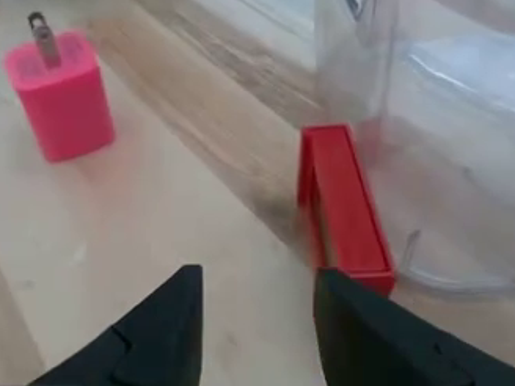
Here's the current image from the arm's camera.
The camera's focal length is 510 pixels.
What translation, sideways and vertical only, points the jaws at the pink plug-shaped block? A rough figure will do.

left: 7cm; up: 3cm

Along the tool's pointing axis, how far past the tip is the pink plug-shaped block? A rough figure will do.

approx. 10cm

